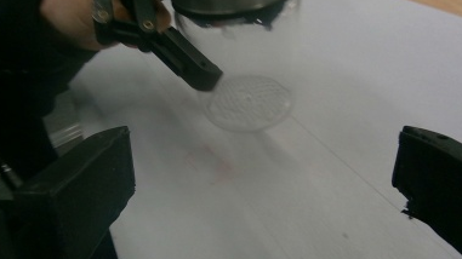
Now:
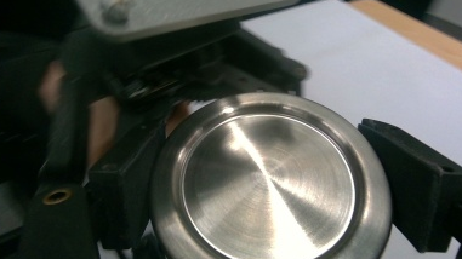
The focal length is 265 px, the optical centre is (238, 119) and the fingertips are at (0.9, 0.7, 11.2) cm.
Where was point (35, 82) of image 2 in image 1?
[36, 3]
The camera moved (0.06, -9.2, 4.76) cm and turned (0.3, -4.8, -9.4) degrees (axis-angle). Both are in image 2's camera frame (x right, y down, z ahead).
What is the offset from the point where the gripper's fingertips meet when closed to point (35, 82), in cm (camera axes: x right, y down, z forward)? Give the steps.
In image 1: (36, 3)
Lens distortion: small
Without the rotation = (36, 3) rotated by (-0.3, 4.8, 9.4) degrees = (89, -17)
Parallax in y = -17 - 82 = -99 px
Pixels from centre = -17 - 119 = -136 px
Depth = (focal length * move down - pixels from centre * move ahead) / parallax = (265 * (-9.2) - (-136) * 4.76) / (-99) = (-2438 - (-647.36)) / (-99) = -1790.64 / (-99) = 18.1 cm
Right of the camera = (x - centre x) * depth / focal length = (35 - 238) * 18.1 / 265 = -13.9 cm
Down from the camera = (y - centre y) * depth / focal length = (82 - 119) * 18.1 / 265 = -2.5 cm
Offset = (right, down, depth) - fingertips = (-13.9, -2.5, 18.1) - (0.9, 0.7, 11.2) = (-14.8, -3.2, 6.9) cm
If I closed now, would that point be between the fingertips? no
